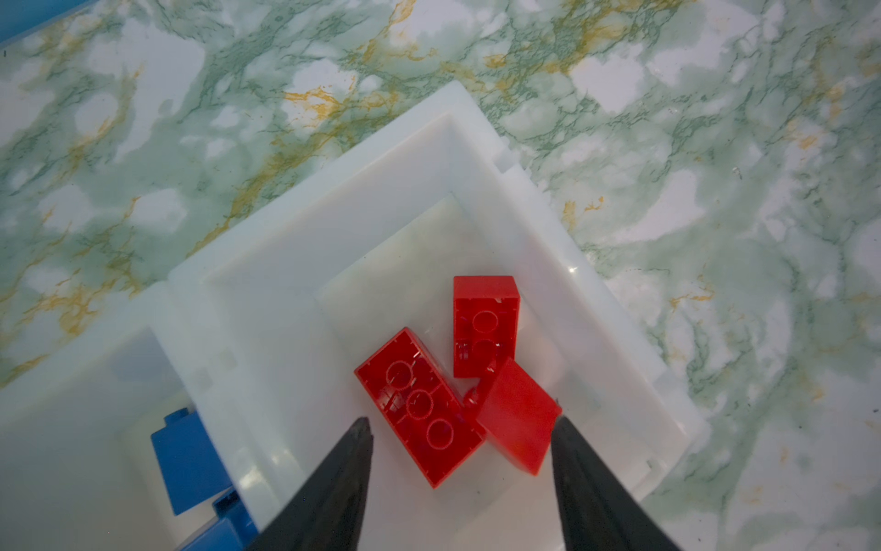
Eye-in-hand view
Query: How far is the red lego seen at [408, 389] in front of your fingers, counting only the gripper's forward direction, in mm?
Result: approx. 46 mm
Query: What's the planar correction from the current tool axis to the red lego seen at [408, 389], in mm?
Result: 23 mm to the left / 33 mm down
